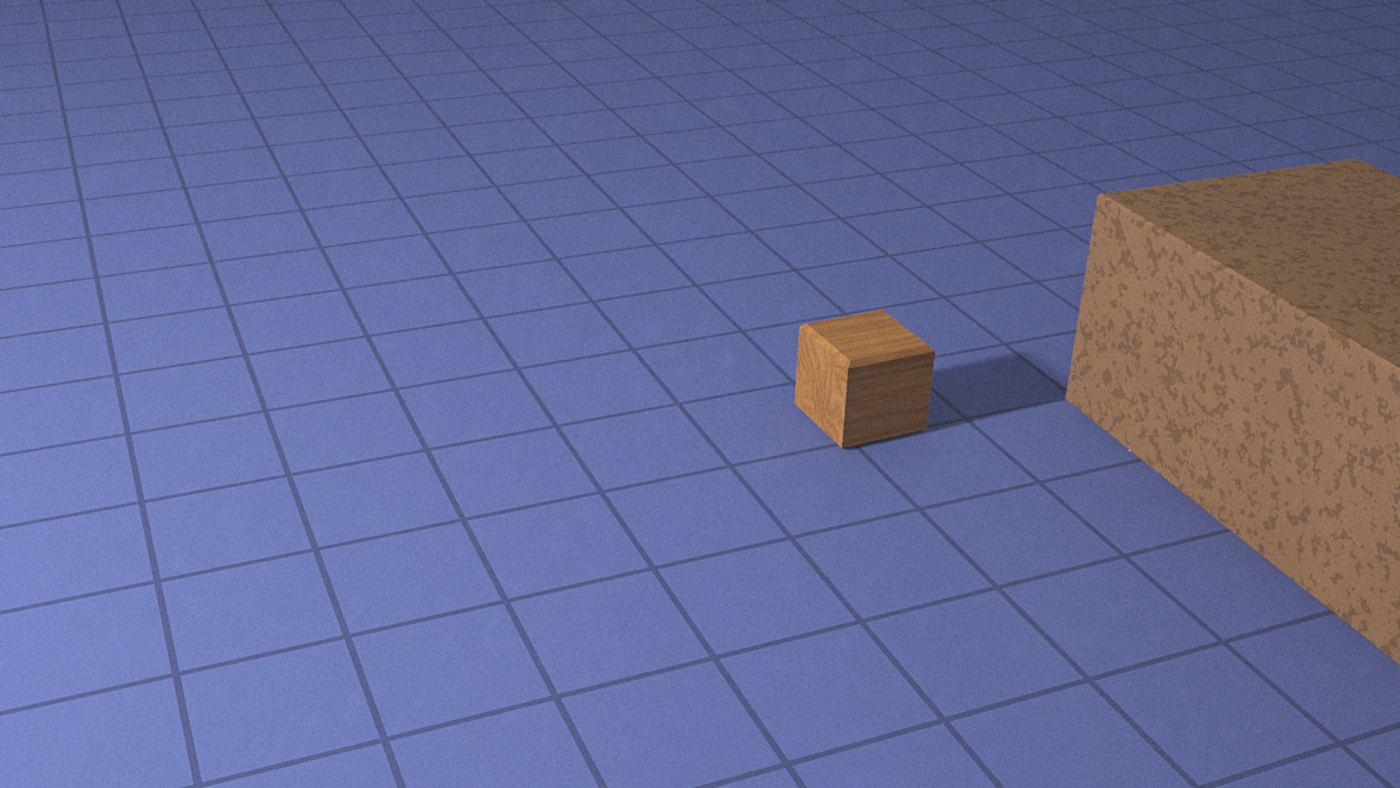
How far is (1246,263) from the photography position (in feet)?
1.26

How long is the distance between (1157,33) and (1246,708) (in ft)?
1.85

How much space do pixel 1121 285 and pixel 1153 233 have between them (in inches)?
0.83

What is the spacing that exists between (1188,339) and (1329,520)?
0.201 feet

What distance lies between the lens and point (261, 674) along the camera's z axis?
0.34 meters

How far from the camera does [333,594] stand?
36.3cm

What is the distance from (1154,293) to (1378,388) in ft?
0.26

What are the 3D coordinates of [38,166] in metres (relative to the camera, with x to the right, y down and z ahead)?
(-0.259, -0.089, 0.605)

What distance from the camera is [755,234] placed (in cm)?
56.2

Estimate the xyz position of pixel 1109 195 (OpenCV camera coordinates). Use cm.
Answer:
(11.2, -5.4, 42.3)

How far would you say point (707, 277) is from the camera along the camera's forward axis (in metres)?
0.53

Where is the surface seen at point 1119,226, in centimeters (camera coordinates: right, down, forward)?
(11.4, -4.5, 41.8)

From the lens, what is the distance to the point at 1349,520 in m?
0.36

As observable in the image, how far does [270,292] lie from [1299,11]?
0.62 meters

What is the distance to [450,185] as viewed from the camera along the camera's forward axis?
598 mm

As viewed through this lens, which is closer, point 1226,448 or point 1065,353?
point 1226,448

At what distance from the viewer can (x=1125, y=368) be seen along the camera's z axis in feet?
1.40

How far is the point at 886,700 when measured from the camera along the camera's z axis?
13.16 inches

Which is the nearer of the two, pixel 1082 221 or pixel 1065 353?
pixel 1065 353

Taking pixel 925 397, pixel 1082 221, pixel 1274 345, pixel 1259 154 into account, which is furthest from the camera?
pixel 1259 154

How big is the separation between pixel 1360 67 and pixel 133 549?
645 mm

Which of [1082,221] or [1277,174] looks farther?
[1082,221]

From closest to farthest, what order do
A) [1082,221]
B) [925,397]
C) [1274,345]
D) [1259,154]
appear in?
[1274,345] < [925,397] < [1082,221] < [1259,154]
